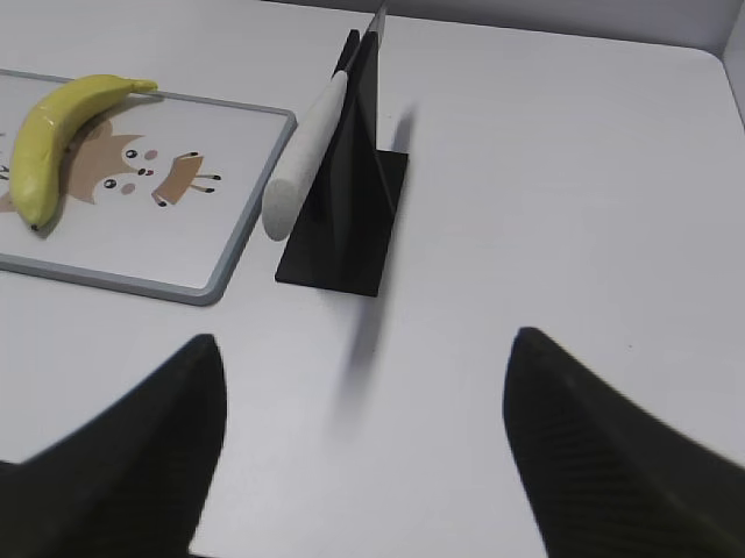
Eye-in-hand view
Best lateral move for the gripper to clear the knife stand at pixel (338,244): right.
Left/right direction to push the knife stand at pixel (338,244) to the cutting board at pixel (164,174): left.
